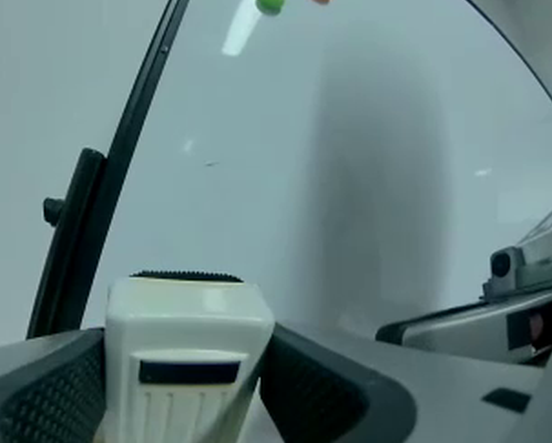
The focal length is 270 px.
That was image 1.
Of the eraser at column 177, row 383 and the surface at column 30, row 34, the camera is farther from the surface at column 30, row 34.
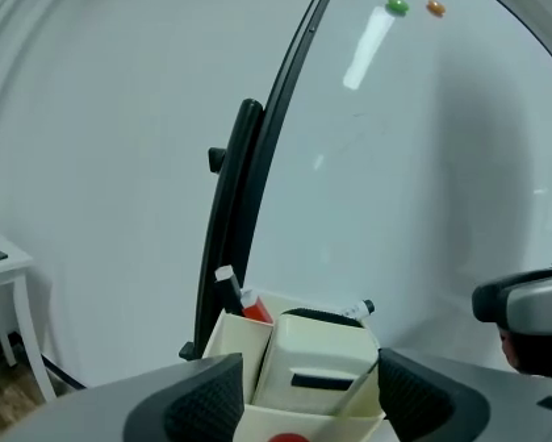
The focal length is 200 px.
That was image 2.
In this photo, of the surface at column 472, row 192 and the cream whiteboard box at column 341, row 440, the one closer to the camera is the cream whiteboard box at column 341, row 440.
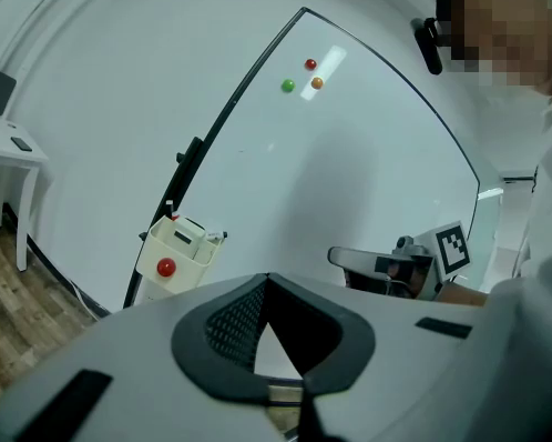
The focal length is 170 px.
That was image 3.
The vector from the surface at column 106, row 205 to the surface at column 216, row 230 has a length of 0.296 meters.
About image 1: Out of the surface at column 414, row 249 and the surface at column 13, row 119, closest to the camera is the surface at column 13, row 119.
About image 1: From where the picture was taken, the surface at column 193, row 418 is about 0.082 meters away.
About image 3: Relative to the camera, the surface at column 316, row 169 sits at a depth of 0.377 meters.
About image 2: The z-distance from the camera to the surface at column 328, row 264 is 0.179 meters.
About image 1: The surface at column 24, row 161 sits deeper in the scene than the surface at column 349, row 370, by 0.092 meters.
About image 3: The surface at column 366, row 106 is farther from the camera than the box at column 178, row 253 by 0.121 meters.
